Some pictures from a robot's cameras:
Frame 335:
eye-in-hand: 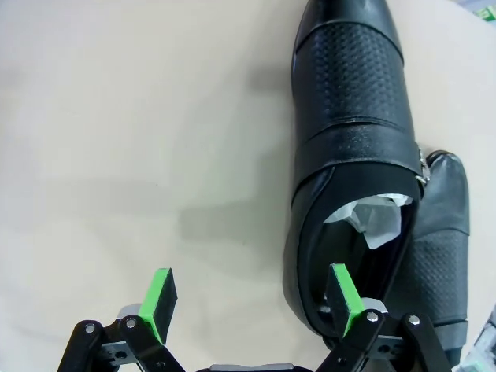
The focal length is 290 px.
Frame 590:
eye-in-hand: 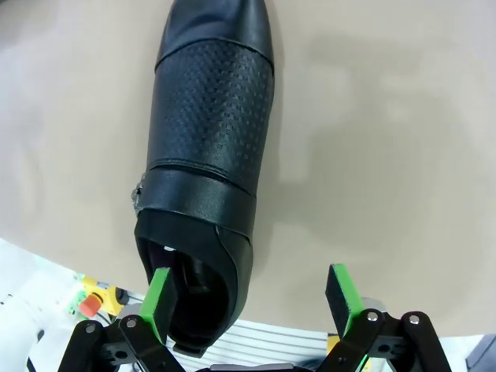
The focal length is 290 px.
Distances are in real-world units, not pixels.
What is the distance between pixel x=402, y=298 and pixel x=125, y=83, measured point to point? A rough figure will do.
322 millimetres
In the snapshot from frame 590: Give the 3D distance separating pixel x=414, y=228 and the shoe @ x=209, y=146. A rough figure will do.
178 millimetres
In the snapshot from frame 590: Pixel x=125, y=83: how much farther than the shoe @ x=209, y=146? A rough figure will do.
69 millimetres
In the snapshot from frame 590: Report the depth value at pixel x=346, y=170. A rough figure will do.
204 millimetres
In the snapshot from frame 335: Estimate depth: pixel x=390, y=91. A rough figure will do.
147 millimetres
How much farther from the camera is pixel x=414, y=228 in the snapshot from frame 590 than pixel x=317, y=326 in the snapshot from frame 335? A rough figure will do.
57 millimetres
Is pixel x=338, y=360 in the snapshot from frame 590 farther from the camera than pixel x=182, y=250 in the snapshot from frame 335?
no
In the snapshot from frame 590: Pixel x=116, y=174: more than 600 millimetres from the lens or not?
no
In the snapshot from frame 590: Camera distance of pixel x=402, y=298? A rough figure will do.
236 millimetres
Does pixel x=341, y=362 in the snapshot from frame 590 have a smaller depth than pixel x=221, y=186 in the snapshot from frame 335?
yes
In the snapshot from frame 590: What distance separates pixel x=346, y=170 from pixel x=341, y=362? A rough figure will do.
154 millimetres
